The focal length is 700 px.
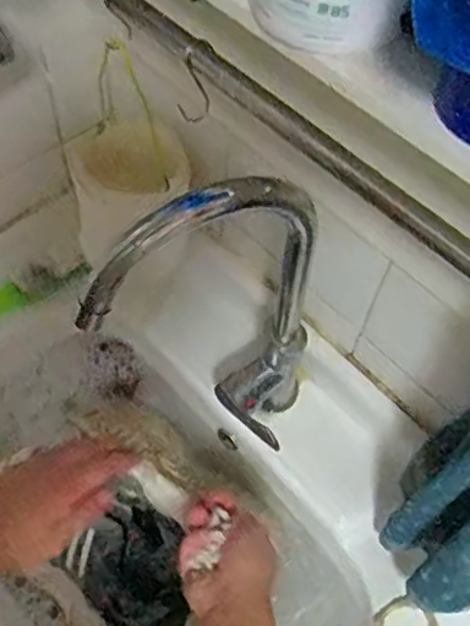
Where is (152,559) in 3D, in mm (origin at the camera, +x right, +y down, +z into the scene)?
(-79, 236, 663)

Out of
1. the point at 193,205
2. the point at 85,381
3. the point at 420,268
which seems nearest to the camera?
the point at 193,205

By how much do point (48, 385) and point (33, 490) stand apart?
0.278 meters

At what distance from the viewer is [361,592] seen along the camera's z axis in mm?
653

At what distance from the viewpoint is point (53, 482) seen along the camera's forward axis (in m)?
0.531

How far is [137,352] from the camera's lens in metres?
0.809

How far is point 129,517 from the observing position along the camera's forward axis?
0.686 m

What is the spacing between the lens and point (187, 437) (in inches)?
31.86

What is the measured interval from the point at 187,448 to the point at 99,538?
0.553 ft

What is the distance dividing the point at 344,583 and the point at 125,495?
0.231 metres

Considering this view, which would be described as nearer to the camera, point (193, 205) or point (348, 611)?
point (193, 205)

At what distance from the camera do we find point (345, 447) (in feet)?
2.361

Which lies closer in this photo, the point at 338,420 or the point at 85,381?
the point at 338,420

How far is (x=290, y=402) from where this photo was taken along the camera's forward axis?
0.741 meters

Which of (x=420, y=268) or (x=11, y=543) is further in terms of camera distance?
(x=420, y=268)

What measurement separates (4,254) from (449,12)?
1.886 feet

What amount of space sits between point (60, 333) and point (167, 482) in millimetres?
206

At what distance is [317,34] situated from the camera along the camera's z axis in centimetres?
36.7

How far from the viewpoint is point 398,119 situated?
14.74 inches

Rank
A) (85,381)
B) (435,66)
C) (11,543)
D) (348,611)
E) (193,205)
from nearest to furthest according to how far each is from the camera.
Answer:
(435,66) < (193,205) < (11,543) < (348,611) < (85,381)

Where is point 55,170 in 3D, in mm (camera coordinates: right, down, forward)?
(-202, -160, 777)

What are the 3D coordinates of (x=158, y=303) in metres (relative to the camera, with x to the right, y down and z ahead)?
(-0.088, -0.011, 0.797)

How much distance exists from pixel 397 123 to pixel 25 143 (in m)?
0.470
